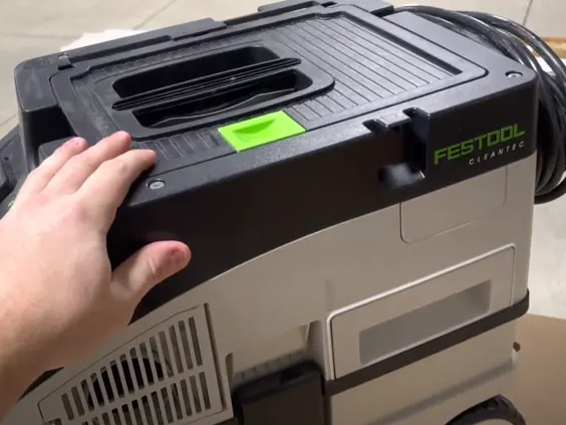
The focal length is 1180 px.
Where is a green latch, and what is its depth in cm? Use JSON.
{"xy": [260, 131], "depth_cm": 84.1}
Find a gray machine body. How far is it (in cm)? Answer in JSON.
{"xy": [323, 324], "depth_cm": 87.3}
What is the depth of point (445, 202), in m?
0.873
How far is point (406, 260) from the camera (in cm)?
88.0
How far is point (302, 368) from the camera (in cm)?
89.7
